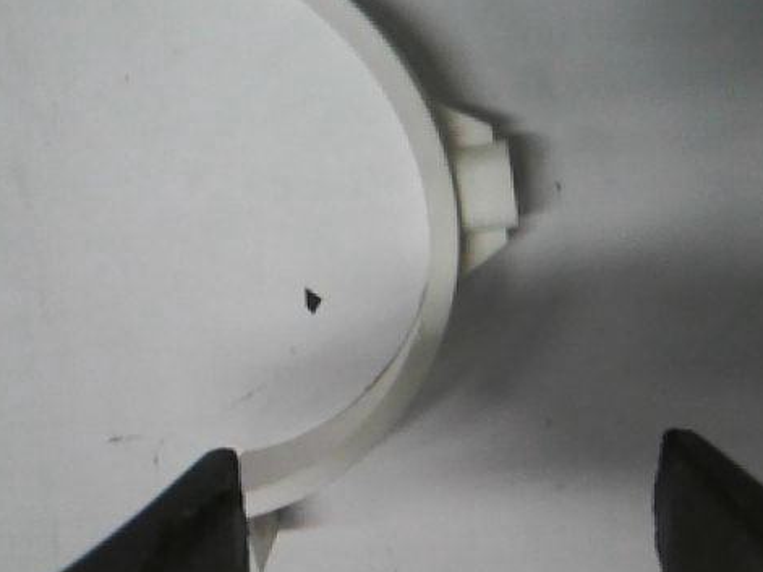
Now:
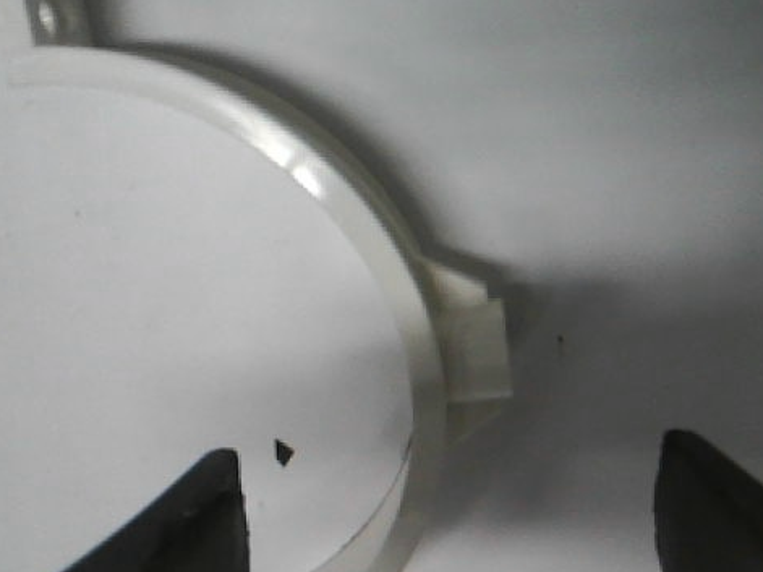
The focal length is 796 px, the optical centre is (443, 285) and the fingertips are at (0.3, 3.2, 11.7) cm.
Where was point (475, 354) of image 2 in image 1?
[484, 184]
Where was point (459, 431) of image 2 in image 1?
[467, 262]
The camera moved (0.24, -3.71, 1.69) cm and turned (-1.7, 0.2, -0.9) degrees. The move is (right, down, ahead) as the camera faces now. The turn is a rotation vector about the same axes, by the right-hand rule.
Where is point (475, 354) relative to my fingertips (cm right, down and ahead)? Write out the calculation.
Same point in image 1: (484, 184)
Lens distortion: small
Corrected for the turn = (484, 184) rotated by (1.7, -0.2, 0.9) degrees = (483, 161)
Disparity in y = 161 − 354 = -193 px
Pixels from centre = 161 − 285 = -124 px
Depth = (focal length × move down − pixels from centre × move ahead) / disparity = (796 × (-3.71) − (-124) × 1.69) / (-193) = (-2953.16 − (-209.56)) / (-193) = -2743.6 / (-193) = 14.2 cm
Right of the camera = (x − centre x) × depth / focal length = (475 − 443) × 14.2 / 796 = 0.6 cm
Down from the camera = (y − centre y) × depth / focal length = (354 − 285) × 14.2 / 796 = 1.2 cm
From the fingertips = (right, down, depth) − fingertips = (0.6, 1.2, 14.2) − (0.3, 3.2, 11.7) = (0.3, -2.0, 2.5) cm
Between the fingers? no
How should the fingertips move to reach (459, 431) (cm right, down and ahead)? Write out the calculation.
Same point in image 1: (467, 262)
Lens distortion: small
Corrected for the turn = (467, 262) rotated by (1.7, -0.2, 0.9) degrees = (465, 239)
Disparity in y = 239 − 431 = -192 px
Pixels from centre = 239 − 285 = -46 px
Depth = (focal length × move down − pixels from centre × move ahead) / disparity = (796 × (-3.71) − (-46) × 1.69) / (-192) = (-2953.16 − (-77.74)) / (-192) = -2875.42 / (-192) = 15.0 cm
Right of the camera = (x − centre x) × depth / focal length = (459 − 443) × 15.0 / 796 = 0.3 cm
Down from the camera = (y − centre y) × depth / focal length = (431 − 285) × 15.0 / 796 = 2.8 cm
From the fingertips = (right, down, depth) − fingertips = (0.3, 2.8, 15.0) − (0.3, 3.2, 11.7) = (0.0, -0.4, 3.3) cm
Between the fingers? no
